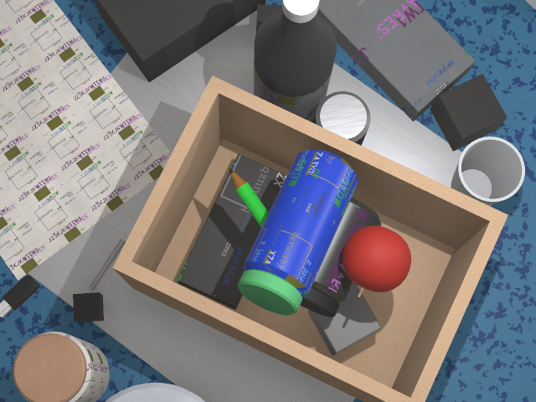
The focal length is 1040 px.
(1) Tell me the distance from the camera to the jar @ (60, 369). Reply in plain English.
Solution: Looks like 932 millimeters.
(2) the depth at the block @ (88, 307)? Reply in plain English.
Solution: I'd say 1068 millimeters.
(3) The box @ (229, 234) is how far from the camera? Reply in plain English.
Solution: It's roughly 1080 millimeters from the lens.
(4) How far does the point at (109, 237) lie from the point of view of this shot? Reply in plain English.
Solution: Maybe 1109 millimeters.
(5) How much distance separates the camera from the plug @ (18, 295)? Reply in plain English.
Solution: It's roughly 1085 millimeters from the lens.
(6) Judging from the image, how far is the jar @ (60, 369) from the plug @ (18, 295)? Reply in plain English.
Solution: Around 178 millimeters, point to point.
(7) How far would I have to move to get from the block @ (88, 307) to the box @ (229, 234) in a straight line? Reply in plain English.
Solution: Estimated: 163 millimeters.
